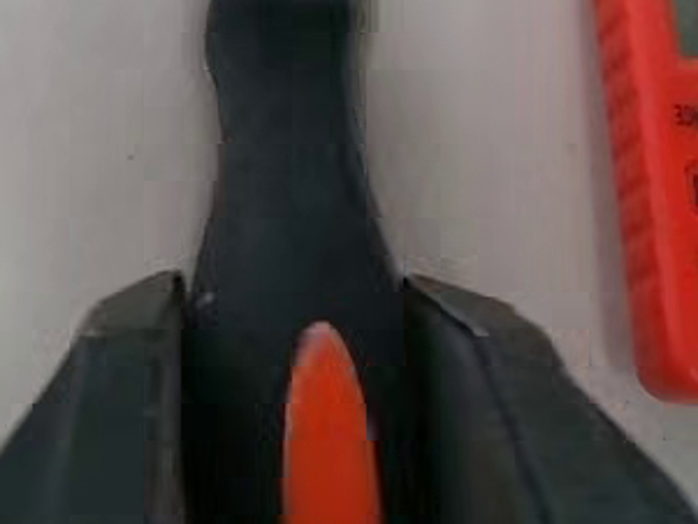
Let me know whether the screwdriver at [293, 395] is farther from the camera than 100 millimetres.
no
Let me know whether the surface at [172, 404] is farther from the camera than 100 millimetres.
no
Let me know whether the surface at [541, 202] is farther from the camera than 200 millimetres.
no
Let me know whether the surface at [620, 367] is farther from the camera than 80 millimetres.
yes
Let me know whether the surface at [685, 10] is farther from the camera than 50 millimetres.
yes
